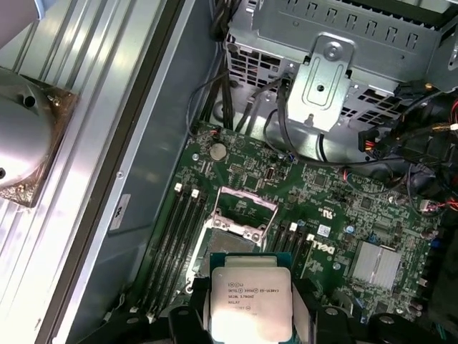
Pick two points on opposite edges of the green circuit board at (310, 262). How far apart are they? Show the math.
Actual size ≈ 30.1 cm
Opposite edges: (160, 211), (412, 297)
Size in the image = √((412 − 160)² + (297 − 211)²) = 266 px
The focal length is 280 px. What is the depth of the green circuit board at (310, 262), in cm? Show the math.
Depth = focal length × actual size / size in the image = 280 × 30.1 / 266 = 31.7 cm
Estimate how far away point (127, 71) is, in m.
0.37
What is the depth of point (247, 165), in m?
0.33
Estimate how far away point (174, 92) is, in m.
0.24
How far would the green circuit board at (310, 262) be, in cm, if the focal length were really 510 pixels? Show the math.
Depth = focal length × actual size / size in the image = 510 × 30.1 / 266 = 57.7 cm
